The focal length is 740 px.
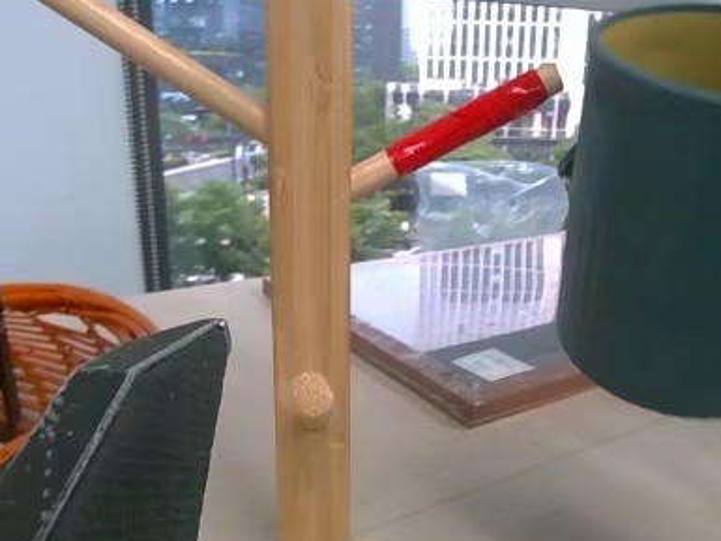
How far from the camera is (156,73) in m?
0.189

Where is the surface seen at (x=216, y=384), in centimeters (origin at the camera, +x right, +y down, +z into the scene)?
(-1.9, 1.5, 9.9)

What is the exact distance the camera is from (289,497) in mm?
198

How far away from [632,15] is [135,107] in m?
0.634

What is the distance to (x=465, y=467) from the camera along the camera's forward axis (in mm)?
380

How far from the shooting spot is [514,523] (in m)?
0.330

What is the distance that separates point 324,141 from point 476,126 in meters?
0.052

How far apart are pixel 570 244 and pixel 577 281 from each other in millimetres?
12

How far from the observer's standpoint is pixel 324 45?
162mm

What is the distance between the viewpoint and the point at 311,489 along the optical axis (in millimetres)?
196

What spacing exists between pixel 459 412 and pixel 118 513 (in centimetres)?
37.3

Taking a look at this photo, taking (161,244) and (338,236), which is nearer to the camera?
(338,236)

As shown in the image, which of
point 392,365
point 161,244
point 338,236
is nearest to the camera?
point 338,236

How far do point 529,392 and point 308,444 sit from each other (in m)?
0.274

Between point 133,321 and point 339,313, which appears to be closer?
point 339,313

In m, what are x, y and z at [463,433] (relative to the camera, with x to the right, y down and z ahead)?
(0.058, 0.093, 0.414)

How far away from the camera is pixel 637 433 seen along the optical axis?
0.414m

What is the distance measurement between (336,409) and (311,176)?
0.200 feet

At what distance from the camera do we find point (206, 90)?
187mm

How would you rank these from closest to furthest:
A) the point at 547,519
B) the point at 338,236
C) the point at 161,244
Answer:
the point at 338,236 < the point at 547,519 < the point at 161,244

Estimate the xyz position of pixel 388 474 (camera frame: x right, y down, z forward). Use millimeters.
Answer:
(14, 104, 373)

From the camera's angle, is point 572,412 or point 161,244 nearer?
point 572,412

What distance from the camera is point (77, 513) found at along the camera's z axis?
0.204ft
